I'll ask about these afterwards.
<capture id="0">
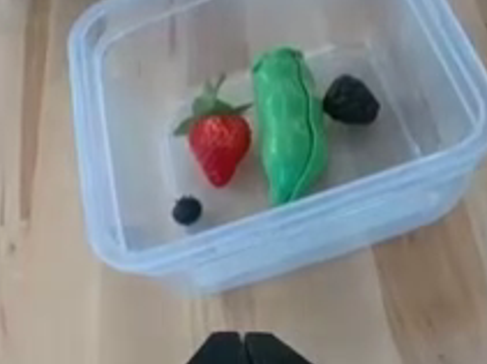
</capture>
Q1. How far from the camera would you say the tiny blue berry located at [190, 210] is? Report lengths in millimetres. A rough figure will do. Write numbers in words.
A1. Three hundred sixty-seven millimetres

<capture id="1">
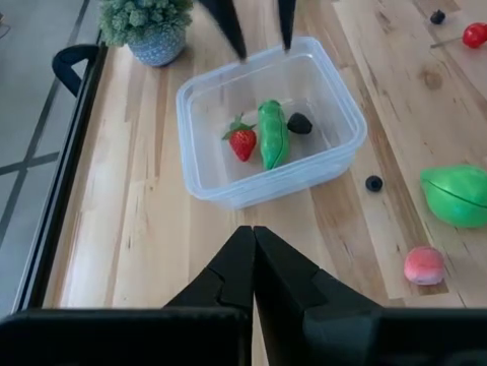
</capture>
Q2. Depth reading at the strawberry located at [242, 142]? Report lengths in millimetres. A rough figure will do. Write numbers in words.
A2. Three hundred sixty-six millimetres

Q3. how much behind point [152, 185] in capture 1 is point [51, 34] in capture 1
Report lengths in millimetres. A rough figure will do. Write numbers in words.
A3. Two thousand six hundred eighty-four millimetres

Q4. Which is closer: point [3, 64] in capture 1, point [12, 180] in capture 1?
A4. Point [12, 180] in capture 1

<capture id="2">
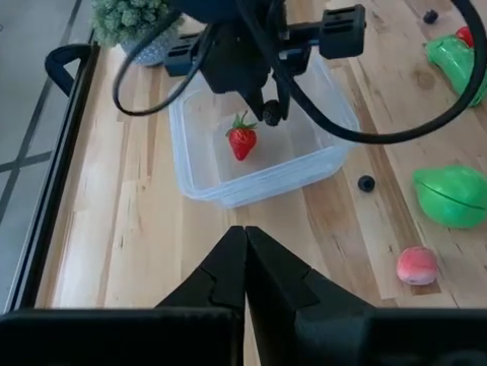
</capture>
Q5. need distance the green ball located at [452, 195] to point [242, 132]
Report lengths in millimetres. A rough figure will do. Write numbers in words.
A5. Two hundred three millimetres

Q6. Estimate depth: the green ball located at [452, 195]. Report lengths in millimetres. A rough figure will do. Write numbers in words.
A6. Two hundred fifty-four millimetres

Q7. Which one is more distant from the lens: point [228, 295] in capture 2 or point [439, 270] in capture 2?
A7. Point [439, 270] in capture 2

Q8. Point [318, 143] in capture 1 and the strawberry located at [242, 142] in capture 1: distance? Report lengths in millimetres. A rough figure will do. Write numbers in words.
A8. Eighty-two millimetres

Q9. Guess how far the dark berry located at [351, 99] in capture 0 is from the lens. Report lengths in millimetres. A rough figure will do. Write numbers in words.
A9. Three hundred sixty-nine millimetres

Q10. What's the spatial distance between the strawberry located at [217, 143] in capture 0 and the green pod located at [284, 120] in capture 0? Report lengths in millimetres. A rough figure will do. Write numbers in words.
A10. Thirty-five millimetres

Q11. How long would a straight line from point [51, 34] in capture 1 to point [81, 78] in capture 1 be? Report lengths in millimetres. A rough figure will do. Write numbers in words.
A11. Three thousand one hundred eighty-five millimetres

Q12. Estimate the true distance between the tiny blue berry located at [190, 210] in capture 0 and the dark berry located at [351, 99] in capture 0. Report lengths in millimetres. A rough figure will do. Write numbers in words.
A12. Ninety-four millimetres

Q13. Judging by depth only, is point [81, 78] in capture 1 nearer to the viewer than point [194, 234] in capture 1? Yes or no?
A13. No

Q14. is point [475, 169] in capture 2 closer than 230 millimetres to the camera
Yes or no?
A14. No

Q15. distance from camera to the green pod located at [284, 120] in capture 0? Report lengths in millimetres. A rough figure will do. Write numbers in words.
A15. Three hundred fifty-eight millimetres

